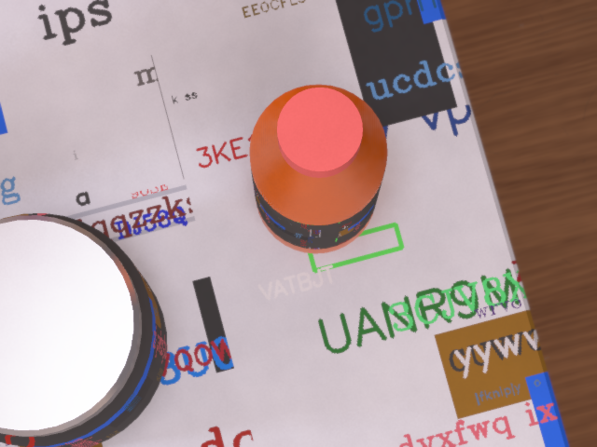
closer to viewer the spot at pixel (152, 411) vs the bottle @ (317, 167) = bottle @ (317, 167)
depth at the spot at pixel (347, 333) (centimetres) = 76.4
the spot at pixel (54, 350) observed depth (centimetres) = 66.0
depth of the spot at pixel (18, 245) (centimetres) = 66.6
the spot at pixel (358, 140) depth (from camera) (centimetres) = 63.3
